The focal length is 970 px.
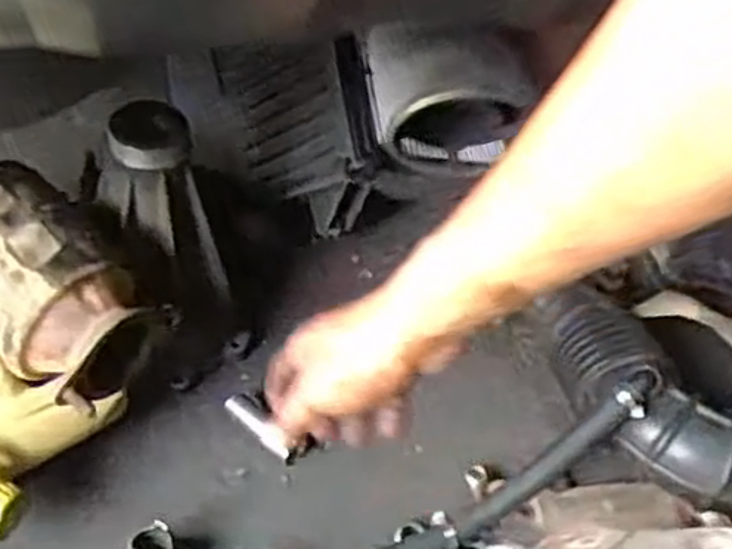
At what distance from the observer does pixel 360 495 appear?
2.880ft

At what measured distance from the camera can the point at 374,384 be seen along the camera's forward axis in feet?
1.67

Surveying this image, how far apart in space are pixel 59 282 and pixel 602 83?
0.46 metres

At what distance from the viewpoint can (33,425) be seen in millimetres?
740

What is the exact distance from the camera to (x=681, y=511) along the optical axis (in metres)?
0.85

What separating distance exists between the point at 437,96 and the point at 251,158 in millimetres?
467

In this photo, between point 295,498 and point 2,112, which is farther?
point 295,498

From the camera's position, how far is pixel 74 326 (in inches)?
28.81

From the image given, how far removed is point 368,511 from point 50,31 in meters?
0.59

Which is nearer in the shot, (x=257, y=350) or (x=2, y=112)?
(x=2, y=112)

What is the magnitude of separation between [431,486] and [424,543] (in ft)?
0.43

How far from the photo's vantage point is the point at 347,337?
49.6 cm

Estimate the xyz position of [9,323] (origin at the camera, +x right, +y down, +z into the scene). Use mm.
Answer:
(-262, 36, 708)

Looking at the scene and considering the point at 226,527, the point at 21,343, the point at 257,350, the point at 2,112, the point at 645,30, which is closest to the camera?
the point at 645,30

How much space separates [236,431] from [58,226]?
0.26 meters

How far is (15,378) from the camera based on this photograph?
2.430 feet

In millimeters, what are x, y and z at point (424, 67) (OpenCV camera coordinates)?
(32, -114, 534)

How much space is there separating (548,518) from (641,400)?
0.421 feet

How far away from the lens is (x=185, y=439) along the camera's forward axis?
85.6 cm

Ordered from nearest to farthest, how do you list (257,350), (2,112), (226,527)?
(2,112)
(226,527)
(257,350)

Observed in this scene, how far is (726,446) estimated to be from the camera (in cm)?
80.2

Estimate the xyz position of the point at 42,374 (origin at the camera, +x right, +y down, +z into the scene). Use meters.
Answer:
(-0.251, 0.077, 0.746)

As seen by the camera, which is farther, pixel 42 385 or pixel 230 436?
pixel 230 436
